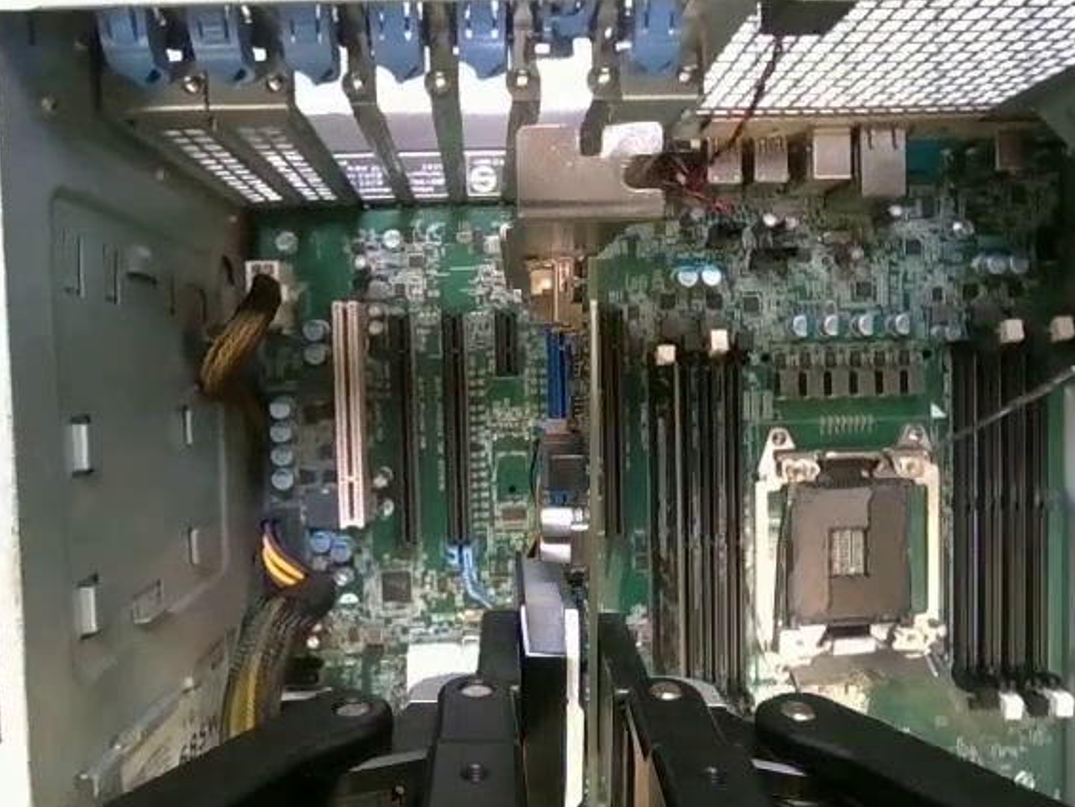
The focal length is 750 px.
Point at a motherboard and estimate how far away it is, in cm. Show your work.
Pixel: (800, 339)
Endpoints: (266, 471), (1059, 467)
Size in pixels = √((1059 − 266)² + (471 − 467)²) = 793 px
Actual size ≈ 32.1 cm
Distance = focal length × actual size ÷ size in pixels = 750 × 32.1 ÷ 793 = 30.4 cm
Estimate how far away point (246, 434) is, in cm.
28.5
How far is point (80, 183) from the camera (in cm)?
17.7
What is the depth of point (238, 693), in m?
0.21
